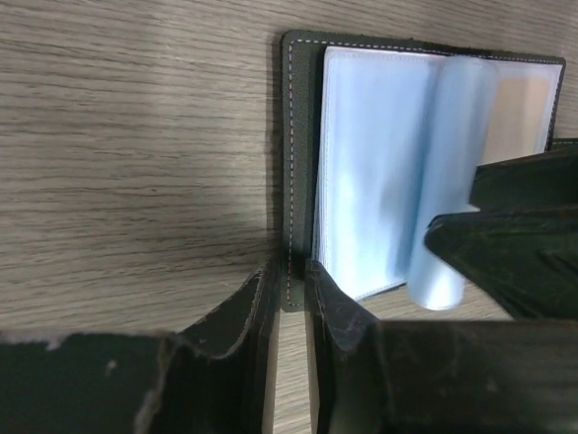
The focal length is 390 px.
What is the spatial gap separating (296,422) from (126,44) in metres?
0.17

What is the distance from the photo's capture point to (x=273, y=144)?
0.14 meters

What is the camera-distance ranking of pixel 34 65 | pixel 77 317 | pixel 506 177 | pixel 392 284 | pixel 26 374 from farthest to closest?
pixel 392 284 → pixel 506 177 → pixel 77 317 → pixel 34 65 → pixel 26 374

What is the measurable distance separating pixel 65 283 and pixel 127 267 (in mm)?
18

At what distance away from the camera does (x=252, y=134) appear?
0.13 m

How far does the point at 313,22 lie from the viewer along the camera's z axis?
132 mm

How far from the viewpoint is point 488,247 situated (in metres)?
0.12

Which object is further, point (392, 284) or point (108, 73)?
point (392, 284)

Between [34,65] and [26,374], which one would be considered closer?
[26,374]

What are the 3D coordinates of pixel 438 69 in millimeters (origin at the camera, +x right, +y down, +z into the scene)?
(59, -58, 152)

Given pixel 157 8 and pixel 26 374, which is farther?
pixel 157 8

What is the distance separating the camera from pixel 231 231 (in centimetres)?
14.1

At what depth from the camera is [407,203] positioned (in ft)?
0.53

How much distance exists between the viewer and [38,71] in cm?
10.4

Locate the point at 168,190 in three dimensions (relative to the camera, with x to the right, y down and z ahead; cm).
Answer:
(-3.9, -0.9, 12.7)

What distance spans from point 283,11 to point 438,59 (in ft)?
0.22

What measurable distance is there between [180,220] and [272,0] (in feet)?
0.26

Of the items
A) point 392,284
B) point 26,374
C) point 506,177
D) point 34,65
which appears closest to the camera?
point 26,374

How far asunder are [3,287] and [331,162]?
111mm

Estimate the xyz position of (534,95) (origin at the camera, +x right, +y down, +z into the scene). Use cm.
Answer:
(12.1, -6.0, 18.7)

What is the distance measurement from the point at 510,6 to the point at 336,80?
10.0cm

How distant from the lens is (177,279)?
137 mm

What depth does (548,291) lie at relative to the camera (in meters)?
0.11
